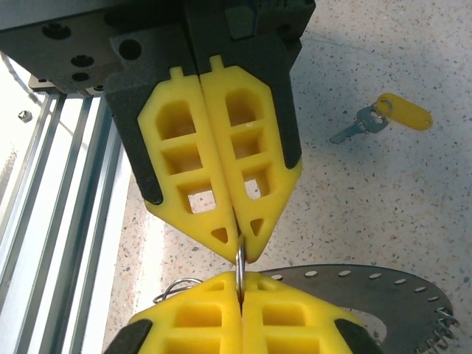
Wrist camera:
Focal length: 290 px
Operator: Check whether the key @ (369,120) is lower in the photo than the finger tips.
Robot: no
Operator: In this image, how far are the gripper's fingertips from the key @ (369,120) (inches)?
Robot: 8.4
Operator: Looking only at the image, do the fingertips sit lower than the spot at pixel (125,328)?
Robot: no
